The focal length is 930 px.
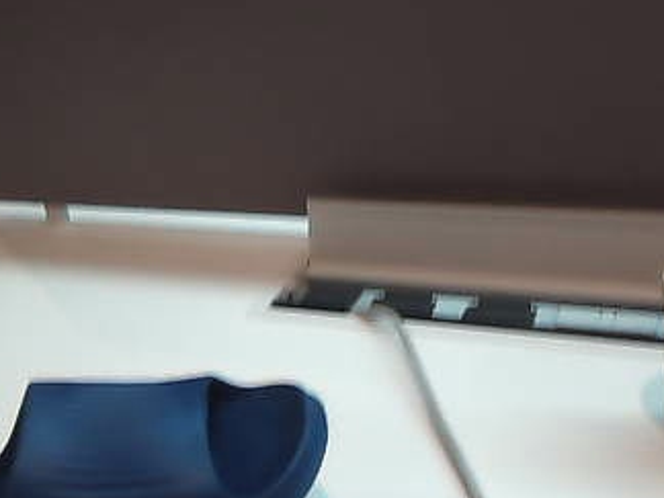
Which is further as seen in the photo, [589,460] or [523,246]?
[523,246]

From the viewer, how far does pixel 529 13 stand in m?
0.700

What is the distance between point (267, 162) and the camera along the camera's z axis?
849mm

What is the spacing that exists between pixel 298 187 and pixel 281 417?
40.4cm

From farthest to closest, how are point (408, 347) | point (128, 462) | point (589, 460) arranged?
point (408, 347) > point (589, 460) > point (128, 462)

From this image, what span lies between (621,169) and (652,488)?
0.293 m

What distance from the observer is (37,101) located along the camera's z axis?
91.1 centimetres

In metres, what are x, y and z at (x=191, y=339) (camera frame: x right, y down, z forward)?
(-0.110, 0.071, 0.724)

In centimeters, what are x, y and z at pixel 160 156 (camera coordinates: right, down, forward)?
(-16.3, -8.8, 88.9)

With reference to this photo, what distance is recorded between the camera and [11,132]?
94.2 cm

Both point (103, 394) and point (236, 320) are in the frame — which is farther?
point (236, 320)

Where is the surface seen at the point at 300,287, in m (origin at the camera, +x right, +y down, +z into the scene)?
(-0.027, 0.033, 0.787)

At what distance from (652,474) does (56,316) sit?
1.614ft

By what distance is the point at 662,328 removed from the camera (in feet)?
2.196

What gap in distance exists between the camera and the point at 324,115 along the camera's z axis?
0.803 m

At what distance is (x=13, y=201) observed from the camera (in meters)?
0.990

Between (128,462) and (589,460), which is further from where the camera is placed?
(589,460)

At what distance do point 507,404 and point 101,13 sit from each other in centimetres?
50.1

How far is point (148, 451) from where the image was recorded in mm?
424

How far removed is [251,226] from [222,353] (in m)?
0.246

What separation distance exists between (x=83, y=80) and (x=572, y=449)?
56.9cm

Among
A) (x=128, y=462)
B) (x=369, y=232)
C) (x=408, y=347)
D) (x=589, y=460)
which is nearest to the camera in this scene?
(x=128, y=462)

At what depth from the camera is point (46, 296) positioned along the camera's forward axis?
0.824m
